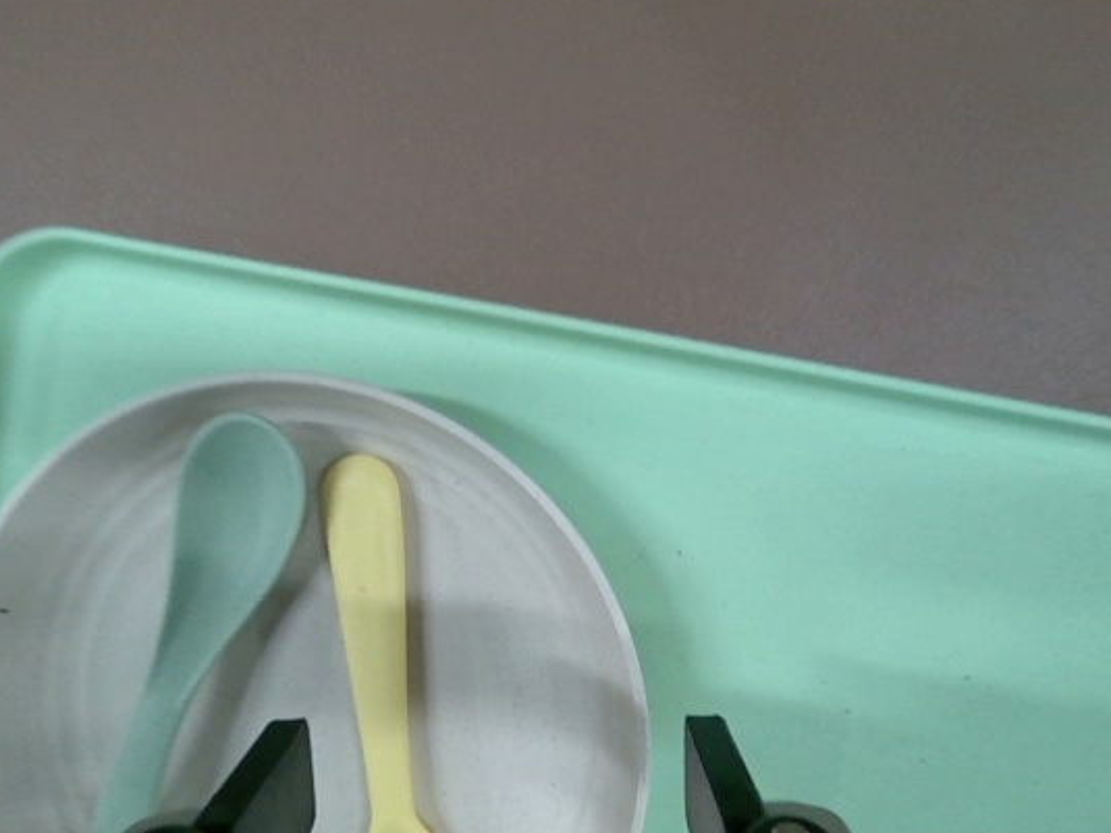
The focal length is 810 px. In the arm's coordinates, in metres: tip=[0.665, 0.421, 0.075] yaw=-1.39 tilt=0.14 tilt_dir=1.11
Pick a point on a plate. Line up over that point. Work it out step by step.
Plate: pixel (528, 661)
Spot straight below the gripper: (539, 653)
Gap right in the picture ≈ -0.003 m
Gap up in the picture ≈ -0.003 m
Picture right, in the arm's axes = (cos(yaw), sin(yaw)) = (cos(-1.39), sin(-1.39)) = (0.180, -0.984)
Picture up, in the arm's axes = (-sin(yaw), cos(yaw)) = (0.984, 0.180)
Move = gap right · picture right + gap up · picture up = -0.003 · (0.180, -0.984) + (-0.003) · (0.984, 0.180) = (-0.003, 0.002) m
Target = tip + move = (0.665, 0.421) + (-0.003, 0.002) = (0.662, 0.423) m
Length of the move = √((-0.003)² + 0.002²) = 0.004 m
Lined up before moving (within 0.02 m)? 0.004 < 0.02, so yes
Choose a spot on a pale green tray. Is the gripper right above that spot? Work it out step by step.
Pale green tray: pixel (879, 576)
Spot straight below the gripper: (539, 653)
Gap right in the picture ≈ 0.097 m
Gap up in the picture ≈ 0.022 m
Picture right, in the arm's axes = (cos(yaw), sin(yaw)) = (cos(-1.39), sin(-1.39)) = (0.180, -0.984)
Picture up, in the arm's axes = (-sin(yaw), cos(yaw)) = (0.984, 0.180)
Move = gap right · picture right + gap up · picture up = 0.097 · (0.180, -0.984) + 0.022 · (0.984, 0.180) = (0.039, -0.091) m
Target = tip + move = (0.665, 0.421) + (0.039, -0.091) = (0.704, 0.330) m
Length of the move = √(0.039² + (-0.091)²) = 0.099 m
Lined up (within 0.02 m)? 0.099 ≥ 0.02, so no
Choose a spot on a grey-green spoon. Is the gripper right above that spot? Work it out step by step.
Grey-green spoon: pixel (204, 576)
Spot straight below the gripper: (539, 653)
Gap right in the picture ≈ -0.090 m
Gap up in the picture ≈ 0.026 m
Picture right, in the arm's axes = (cos(yaw), sin(yaw)) = (cos(-1.39), sin(-1.39)) = (0.180, -0.984)
Picture up, in the arm's axes = (-sin(yaw), cos(yaw)) = (0.984, 0.180)
Move = gap right · picture right + gap up · picture up = -0.090 · (0.180, -0.984) + 0.026 · (0.984, 0.180) = (0.009, 0.093) m
Target = tip + move = (0.665, 0.421) + (0.009, 0.093) = (0.674, 0.514) m
Length of the move = √(0.009² + 0.093²) = 0.093 m
Lined up (within 0.02 m)? 0.093 ≥ 0.02, so no
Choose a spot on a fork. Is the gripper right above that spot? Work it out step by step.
Fork: pixel (387, 701)
Spot straight below the gripper: (539, 653)
Gap right in the picture ≈ -0.042 m
Gap up in the picture ≈ -0.012 m
Picture right, in the arm's axes = (cos(yaw), sin(yaw)) = (cos(-1.39), sin(-1.39)) = (0.180, -0.984)
Picture up, in the arm's axes = (-sin(yaw), cos(yaw)) = (0.984, 0.180)
Move = gap right · picture right + gap up · picture up = -0.042 · (0.180, -0.984) + (-0.012) · (0.984, 0.180) = (-0.019, 0.039) m
Target = tip + move = (0.665, 0.421) + (-0.019, 0.039) = (0.646, 0.460) m
Length of the move = √((-0.019)² + 0.039²) = 0.043 m
Lined up (within 0.02 m)? 0.043 ≥ 0.02, so no
